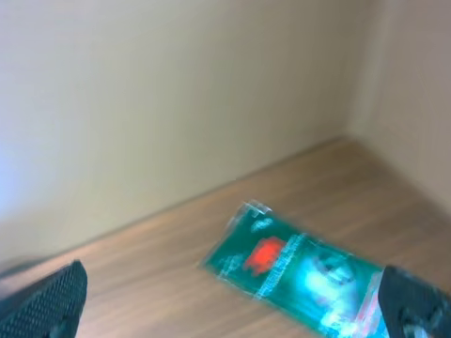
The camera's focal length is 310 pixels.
Find the left/right offset of the packet at (297, 268) relative to the tips of the gripper. I need it in inches. Roughly is fine. Don't use digits.
Four inches right
By how much should the gripper move forward to bring its tips level with the packet at (297, 268) in inches? Roughly is fine. Don't use digits.
Eleven inches
